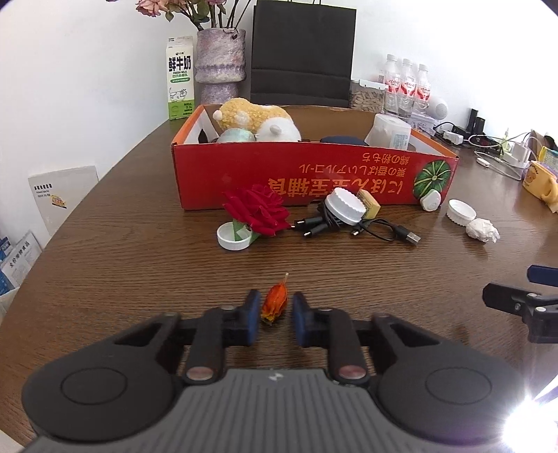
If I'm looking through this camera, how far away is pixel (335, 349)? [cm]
7.3 centimeters
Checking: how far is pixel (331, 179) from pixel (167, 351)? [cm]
21.8 centimeters
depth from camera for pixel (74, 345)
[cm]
12.5 centimeters
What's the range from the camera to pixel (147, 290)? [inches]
6.8 inches
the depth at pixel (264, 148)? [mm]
221 millimeters
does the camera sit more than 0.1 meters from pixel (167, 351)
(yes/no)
no
